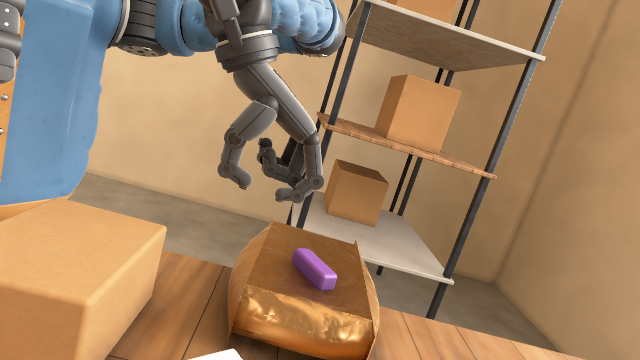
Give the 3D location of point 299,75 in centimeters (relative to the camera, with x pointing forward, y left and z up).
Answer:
(286.2, 14.9, 75.9)

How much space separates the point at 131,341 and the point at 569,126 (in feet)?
10.848

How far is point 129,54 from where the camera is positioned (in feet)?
9.144

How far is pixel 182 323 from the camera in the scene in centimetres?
41.9

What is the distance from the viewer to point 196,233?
2.504 metres

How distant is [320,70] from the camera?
2.859 meters

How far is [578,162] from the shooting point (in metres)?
2.732

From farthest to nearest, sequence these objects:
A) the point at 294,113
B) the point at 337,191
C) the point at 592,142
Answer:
the point at 592,142
the point at 337,191
the point at 294,113

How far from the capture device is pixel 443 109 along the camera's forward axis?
1.767m

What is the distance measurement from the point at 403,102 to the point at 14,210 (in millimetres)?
1470

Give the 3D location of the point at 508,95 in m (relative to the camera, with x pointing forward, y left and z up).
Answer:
(2.949, -1.411, 0.632)

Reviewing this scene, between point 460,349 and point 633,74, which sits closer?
point 460,349

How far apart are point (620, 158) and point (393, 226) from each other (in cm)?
145.4

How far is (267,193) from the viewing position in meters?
3.048

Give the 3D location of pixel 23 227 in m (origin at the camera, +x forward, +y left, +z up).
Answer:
(0.337, 0.254, -0.041)

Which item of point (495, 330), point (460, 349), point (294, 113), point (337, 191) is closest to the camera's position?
point (294, 113)

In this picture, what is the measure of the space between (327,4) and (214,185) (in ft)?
8.611

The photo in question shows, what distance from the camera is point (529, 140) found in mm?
3031

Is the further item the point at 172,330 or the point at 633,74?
the point at 633,74

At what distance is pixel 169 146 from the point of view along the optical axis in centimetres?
294.0

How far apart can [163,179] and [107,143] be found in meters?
0.474

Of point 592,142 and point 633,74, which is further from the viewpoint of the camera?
point 592,142

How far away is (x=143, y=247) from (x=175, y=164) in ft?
9.089
